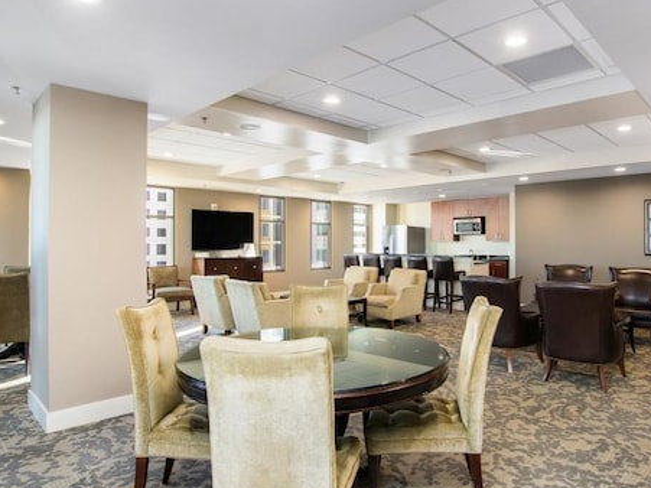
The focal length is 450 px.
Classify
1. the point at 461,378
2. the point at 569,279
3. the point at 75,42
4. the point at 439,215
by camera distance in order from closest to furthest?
1. the point at 461,378
2. the point at 75,42
3. the point at 569,279
4. the point at 439,215

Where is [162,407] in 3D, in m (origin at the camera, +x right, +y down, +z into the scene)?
(-0.80, 0.82, 2.32)

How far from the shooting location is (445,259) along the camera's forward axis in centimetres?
824

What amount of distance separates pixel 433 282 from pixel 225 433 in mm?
7749

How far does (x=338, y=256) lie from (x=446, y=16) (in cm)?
983

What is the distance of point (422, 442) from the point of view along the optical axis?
6.79 ft

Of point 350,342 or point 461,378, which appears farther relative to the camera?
point 350,342

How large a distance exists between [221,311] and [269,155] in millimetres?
2462

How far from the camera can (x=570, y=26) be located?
2764 mm

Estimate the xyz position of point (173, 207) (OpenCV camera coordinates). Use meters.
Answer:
(-2.99, -0.72, 9.43)

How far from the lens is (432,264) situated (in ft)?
28.1

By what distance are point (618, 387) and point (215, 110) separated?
445 cm

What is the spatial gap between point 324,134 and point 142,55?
2.45m

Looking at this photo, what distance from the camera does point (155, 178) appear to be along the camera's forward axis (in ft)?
25.8

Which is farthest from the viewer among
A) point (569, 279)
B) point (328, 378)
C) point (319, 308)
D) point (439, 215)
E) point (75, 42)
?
point (439, 215)

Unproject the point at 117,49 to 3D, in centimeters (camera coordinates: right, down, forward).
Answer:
(-119, -112, 279)

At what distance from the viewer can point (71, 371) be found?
134 inches

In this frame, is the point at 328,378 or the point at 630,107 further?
the point at 630,107

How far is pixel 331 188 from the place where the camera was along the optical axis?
10273 millimetres

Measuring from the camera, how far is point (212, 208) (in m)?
9.97

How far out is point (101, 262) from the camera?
139 inches

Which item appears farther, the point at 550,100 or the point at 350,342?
the point at 550,100

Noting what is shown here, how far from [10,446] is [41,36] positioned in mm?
2525
